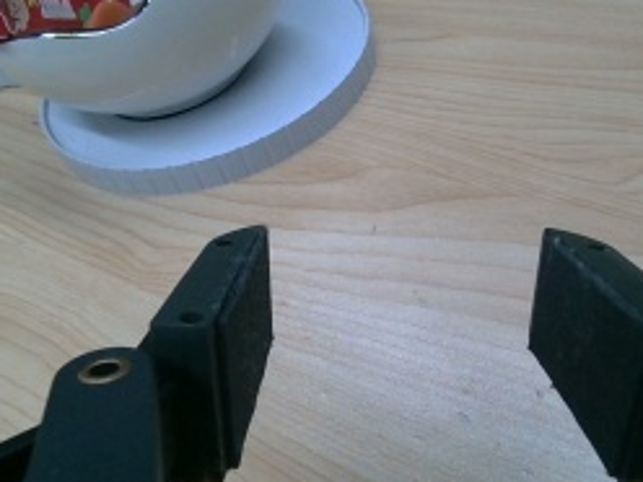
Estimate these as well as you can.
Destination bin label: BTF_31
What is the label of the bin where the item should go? The item should go in the bin labelled BTF_31.
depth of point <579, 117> About 220 millimetres.
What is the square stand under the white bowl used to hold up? The stand under the white bowl is round, not square, and it holds up the bowl.
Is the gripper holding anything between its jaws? No, the gripper's jaws are open with nothing between them.
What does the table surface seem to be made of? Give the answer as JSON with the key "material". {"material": "wood or wood-look laminate"}
